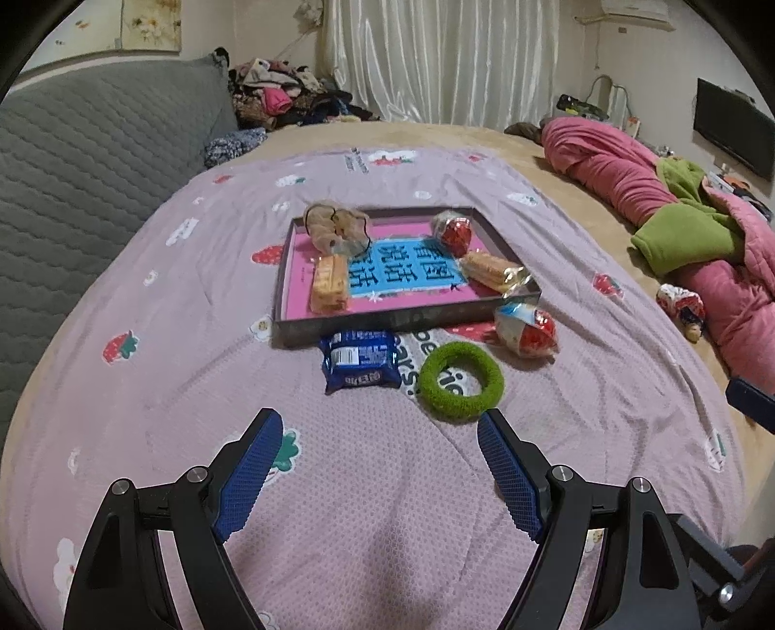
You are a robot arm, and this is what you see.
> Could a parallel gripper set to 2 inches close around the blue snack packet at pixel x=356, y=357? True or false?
False.
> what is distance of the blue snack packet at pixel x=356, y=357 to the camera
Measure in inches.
10.5
